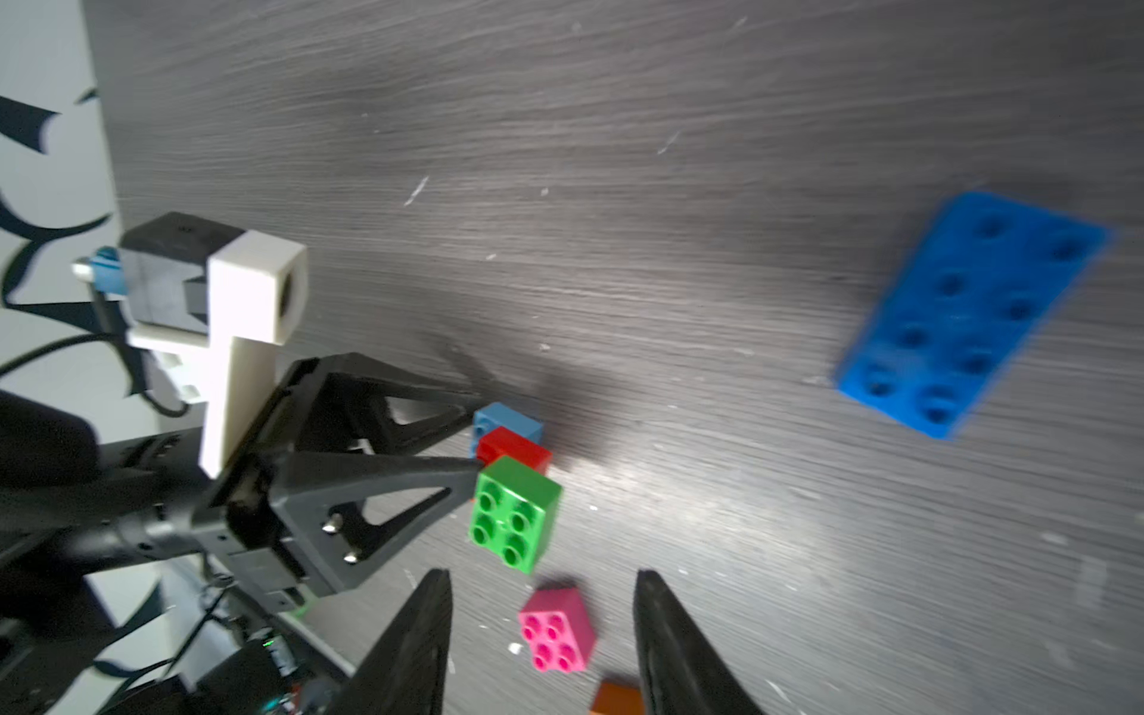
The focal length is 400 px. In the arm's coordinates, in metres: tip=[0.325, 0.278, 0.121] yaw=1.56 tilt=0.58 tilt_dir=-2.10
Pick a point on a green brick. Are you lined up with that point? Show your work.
Green brick: pixel (518, 495)
Where the gripper would land: (672, 439)
Error right in the image ≈ -0.046 m
Error up in the image ≈ -0.011 m
Image right, in the arm's axes = (cos(yaw), sin(yaw)) = (cos(1.56), sin(1.56)) = (0.011, 1.000)
Image up, in the arm's axes = (-sin(yaw), cos(yaw)) = (-1.000, 0.011)
Move = error right * image right + error up * image up = -0.046 * (0.011, 1.000) + (-0.011) * (-1.000, 0.011) = (0.010, -0.046) m
Target = tip + move = (0.325, 0.278) + (0.010, -0.046) = (0.335, 0.232) m
Distance to move = sqrt(0.010^2 + (-0.046)^2) = 0.047 m
Lined up (within 0.02 m)? 0.047 >= 0.02, so no
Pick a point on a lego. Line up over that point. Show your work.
Lego: pixel (1003, 254)
Where the gripper would land: (672, 439)
Error right in the image ≈ 0.091 m
Error up in the image ≈ 0.074 m
Image right, in the arm's axes = (cos(yaw), sin(yaw)) = (cos(1.56), sin(1.56)) = (0.011, 1.000)
Image up, in the arm's axes = (-sin(yaw), cos(yaw)) = (-1.000, 0.011)
Move = error right * image right + error up * image up = 0.091 * (0.011, 1.000) + 0.074 * (-1.000, 0.011) = (-0.073, 0.092) m
Target = tip + move = (0.325, 0.278) + (-0.073, 0.092) = (0.252, 0.370) m
Distance to move = sqrt((-0.073)^2 + 0.092^2) = 0.117 m
Lined up already (within 0.02 m)? 0.117 >= 0.02, so no
